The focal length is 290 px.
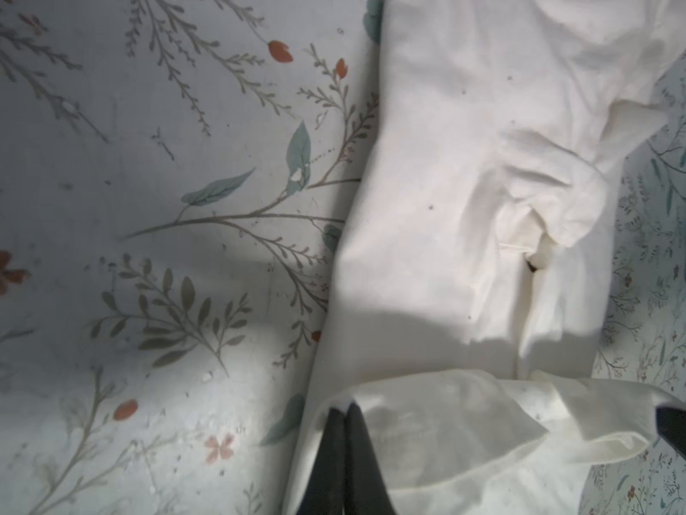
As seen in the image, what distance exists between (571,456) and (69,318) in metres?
0.27

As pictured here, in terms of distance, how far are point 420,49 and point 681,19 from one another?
244 millimetres

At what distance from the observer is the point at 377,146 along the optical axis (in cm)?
12.3

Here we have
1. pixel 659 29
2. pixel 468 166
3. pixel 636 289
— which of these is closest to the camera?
pixel 468 166

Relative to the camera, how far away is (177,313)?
0.357ft

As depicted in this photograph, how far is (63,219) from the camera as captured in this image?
92mm

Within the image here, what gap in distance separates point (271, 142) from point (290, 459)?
0.13 meters

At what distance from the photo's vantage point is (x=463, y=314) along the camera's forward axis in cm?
15.9

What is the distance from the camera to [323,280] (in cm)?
13.5

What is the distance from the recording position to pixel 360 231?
0.13 metres

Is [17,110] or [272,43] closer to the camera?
[17,110]

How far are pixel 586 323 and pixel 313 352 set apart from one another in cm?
21.2

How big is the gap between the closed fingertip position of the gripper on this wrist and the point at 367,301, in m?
0.06

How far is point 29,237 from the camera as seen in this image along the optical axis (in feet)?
0.29

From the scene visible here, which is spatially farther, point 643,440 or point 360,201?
point 643,440

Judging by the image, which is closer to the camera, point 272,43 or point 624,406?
point 272,43

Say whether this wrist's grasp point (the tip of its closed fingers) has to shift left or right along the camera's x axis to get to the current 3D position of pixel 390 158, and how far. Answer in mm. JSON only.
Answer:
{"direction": "right", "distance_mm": 21}

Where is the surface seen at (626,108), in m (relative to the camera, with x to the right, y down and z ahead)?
(0.209, -0.102, 0.212)

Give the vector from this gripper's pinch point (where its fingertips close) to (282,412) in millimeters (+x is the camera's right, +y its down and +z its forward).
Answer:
(-27, 15, 37)

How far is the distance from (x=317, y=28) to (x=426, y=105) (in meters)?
0.06

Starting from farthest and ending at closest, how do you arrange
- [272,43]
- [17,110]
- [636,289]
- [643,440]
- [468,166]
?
[636,289] > [643,440] > [468,166] > [272,43] > [17,110]

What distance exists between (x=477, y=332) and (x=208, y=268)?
14.7cm

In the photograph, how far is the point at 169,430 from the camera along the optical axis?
0.364 feet

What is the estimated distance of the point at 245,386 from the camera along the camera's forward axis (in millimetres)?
122

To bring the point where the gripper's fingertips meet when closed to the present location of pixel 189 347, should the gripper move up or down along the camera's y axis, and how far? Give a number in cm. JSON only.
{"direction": "up", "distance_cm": 1.8}

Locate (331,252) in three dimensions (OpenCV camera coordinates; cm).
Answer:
(-0.5, -0.2, 13.5)

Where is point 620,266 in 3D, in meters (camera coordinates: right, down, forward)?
(0.264, 0.008, 0.274)
